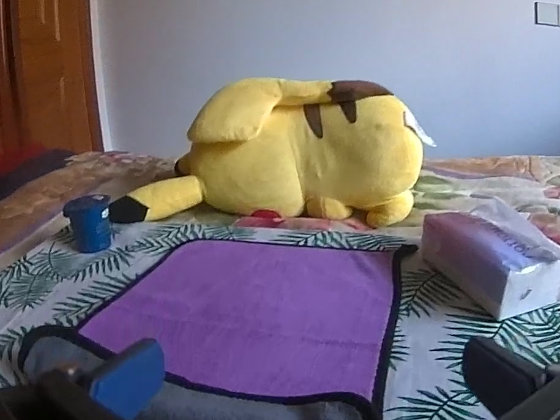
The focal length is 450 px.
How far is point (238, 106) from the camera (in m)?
0.640
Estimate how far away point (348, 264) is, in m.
0.488
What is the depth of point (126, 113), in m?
1.783
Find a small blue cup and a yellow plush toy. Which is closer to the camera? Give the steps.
Small blue cup: at (87, 213), depth: about 51.3 cm
Yellow plush toy: at (287, 147), depth: about 65.6 cm
Depths: 51.3 < 65.6
Answer: small blue cup
